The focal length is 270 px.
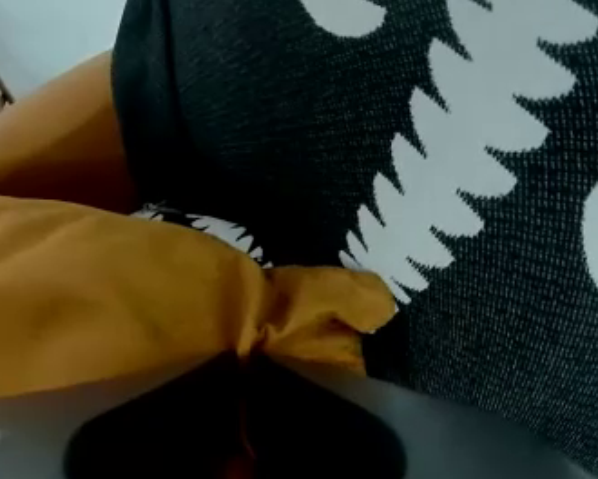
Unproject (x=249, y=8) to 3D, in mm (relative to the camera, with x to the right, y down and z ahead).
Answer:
(-21, -118, 112)

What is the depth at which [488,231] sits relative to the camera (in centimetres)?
9.1

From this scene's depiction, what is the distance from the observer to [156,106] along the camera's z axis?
0.20m

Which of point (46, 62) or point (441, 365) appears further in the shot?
point (46, 62)

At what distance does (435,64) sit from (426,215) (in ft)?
0.18

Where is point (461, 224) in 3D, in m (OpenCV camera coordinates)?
(0.060, -0.005, 0.097)

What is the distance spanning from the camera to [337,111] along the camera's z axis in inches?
4.37

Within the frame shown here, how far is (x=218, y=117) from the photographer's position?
169 mm

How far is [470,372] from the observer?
0.385 ft

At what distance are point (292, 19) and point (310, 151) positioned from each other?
0.06 m

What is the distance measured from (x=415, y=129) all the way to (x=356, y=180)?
0.04 m

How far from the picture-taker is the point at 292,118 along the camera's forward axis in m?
0.13

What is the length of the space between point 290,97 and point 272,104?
0.046ft

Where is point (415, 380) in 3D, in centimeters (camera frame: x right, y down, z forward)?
(7.1, 8.2, 15.2)

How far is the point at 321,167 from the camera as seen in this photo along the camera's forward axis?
0.432 ft

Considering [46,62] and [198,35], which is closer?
[198,35]

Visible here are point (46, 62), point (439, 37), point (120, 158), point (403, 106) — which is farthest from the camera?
point (46, 62)

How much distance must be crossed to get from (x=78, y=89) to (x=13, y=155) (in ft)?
0.27

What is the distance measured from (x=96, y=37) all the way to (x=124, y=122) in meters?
0.57

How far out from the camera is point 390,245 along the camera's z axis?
0.12m

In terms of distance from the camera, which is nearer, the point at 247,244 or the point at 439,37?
the point at 439,37

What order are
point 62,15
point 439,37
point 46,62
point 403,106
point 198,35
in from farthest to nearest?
point 46,62, point 62,15, point 198,35, point 403,106, point 439,37

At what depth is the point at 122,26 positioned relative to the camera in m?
0.17
